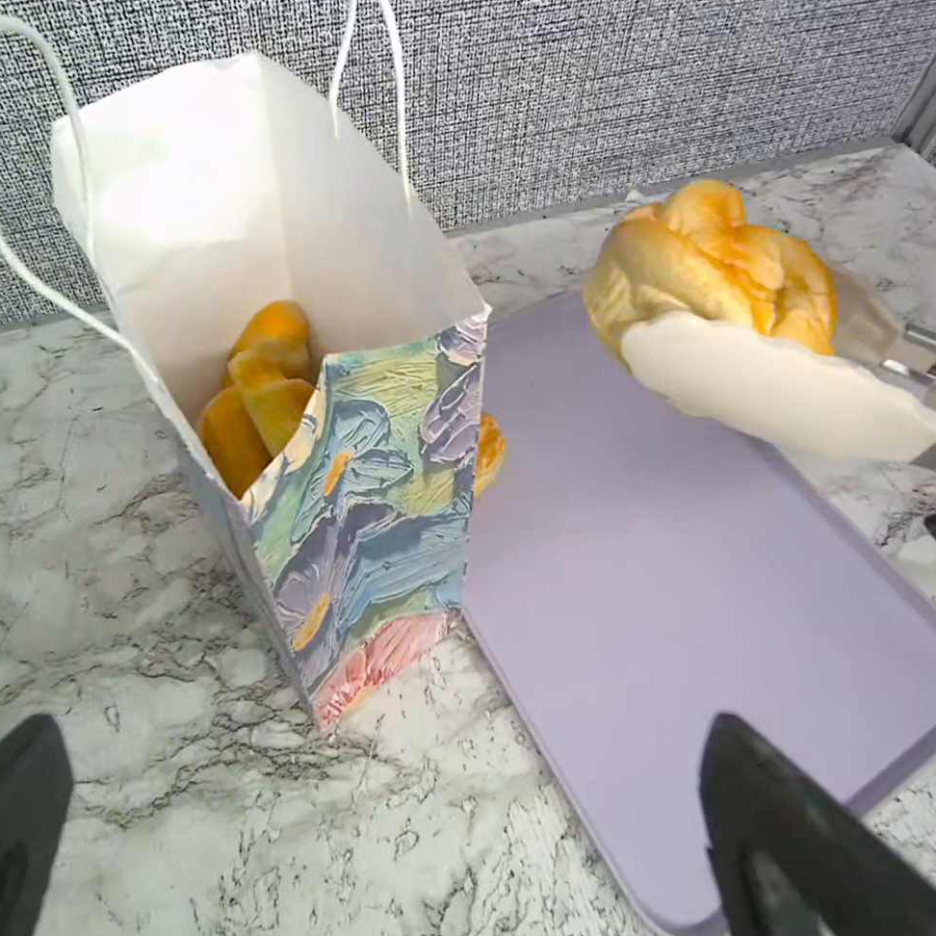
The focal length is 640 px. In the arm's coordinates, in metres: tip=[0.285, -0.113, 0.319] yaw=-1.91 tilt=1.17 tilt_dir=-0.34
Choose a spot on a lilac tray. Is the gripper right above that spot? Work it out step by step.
Lilac tray: pixel (673, 590)
Where the gripper would land: (378, 912)
Gap right in the picture ≈ 0.197 m
Gap up in the picture ≈ 0.157 m
Picture right, in the arm's axes = (cos(yaw), sin(yaw)) = (cos(-1.91), sin(-1.91)) = (-0.333, -0.943)
Picture up, in the arm's axes = (-sin(yaw), cos(yaw)) = (0.943, -0.333)
Move = gap right × picture right + gap up × picture up = 0.197 × (-0.333, -0.943) + 0.157 × (0.943, -0.333) = (0.082, -0.238) m
New position = tip + move = (0.285, -0.113) + (0.082, -0.238) = (0.367, -0.351) m
Length of the move = √(0.082² + (-0.238)²) = 0.252 m
Lined up (within 0.02 m)? 0.252 ≥ 0.02, so no
